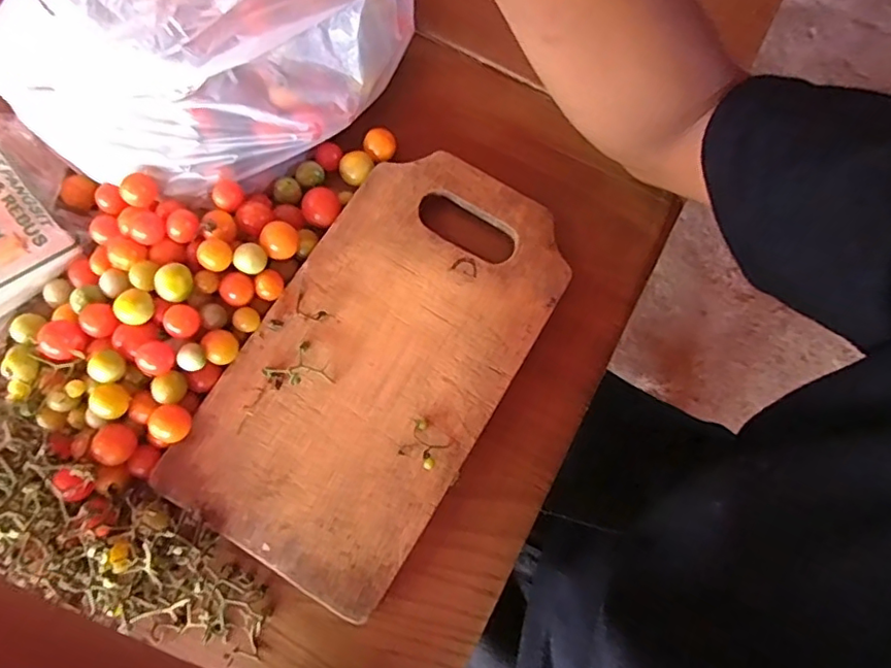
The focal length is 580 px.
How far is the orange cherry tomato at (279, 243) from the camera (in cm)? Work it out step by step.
Edges: (258, 239), (299, 239)
Physical span: about 2.3 cm
Apparent span = 299 - 258 = 41 px
Distance = focal length * physical span / apparent span = 580 * 2.3 / 41 = 32.5 cm
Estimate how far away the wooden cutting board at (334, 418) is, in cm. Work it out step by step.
Edges: (508, 186), (249, 555)
Physical span: about 25.4 cm
Apparent span = sqrt((508 - 249)^2 + (555 - 186)^2) = 451 px
Distance = focal length * physical span / apparent span = 580 * 25.4 / 451 = 32.7 cm
